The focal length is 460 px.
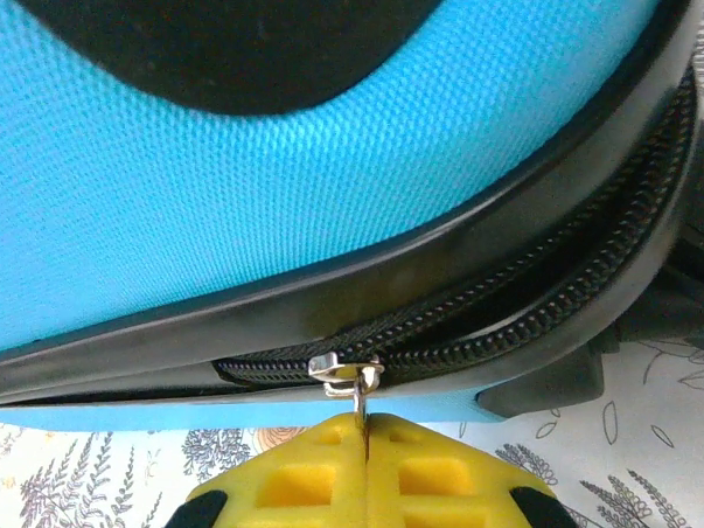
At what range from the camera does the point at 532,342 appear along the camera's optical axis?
0.070 m

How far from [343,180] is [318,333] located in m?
0.029

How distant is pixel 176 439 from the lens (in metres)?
0.243

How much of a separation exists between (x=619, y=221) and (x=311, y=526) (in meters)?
0.059

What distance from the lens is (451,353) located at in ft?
0.240

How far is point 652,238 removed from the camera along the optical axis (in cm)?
6.3

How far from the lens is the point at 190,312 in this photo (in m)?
0.071

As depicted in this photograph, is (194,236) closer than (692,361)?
Yes

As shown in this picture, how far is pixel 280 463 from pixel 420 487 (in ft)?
0.074

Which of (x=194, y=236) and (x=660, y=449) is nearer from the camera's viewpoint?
(x=194, y=236)

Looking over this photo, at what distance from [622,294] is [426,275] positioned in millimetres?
31

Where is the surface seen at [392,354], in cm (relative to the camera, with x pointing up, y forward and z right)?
(-1.5, 7.6, 0.7)

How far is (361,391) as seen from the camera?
81 millimetres

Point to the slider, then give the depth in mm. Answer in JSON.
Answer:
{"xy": [337, 365], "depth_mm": 75}

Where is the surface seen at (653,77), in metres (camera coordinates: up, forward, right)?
(0.021, 0.051, 0.035)

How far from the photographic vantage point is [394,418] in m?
0.086

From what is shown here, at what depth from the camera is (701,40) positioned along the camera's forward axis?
0.190 m
